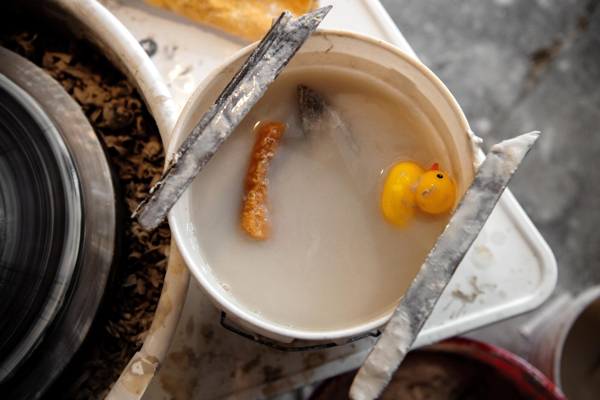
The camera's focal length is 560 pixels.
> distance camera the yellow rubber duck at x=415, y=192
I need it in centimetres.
Around 42.9 centimetres.
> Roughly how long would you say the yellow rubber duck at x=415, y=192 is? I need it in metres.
0.057 metres.
